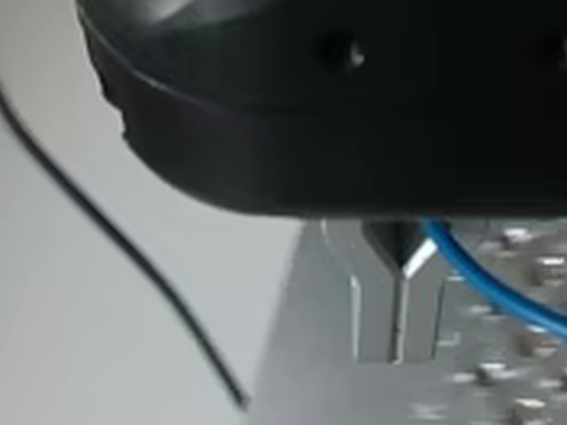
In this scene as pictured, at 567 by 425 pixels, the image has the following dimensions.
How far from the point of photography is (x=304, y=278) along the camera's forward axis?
0.890ft

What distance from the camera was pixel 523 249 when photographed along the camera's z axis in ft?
0.82

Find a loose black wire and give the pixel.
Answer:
[66,178]

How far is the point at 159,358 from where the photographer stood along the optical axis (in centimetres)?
99.7

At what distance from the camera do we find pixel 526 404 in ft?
0.73

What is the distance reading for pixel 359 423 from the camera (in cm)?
23.6

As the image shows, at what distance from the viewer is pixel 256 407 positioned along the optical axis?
0.25m

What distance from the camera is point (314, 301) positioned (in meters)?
0.27

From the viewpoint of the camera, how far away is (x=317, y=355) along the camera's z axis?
0.25m
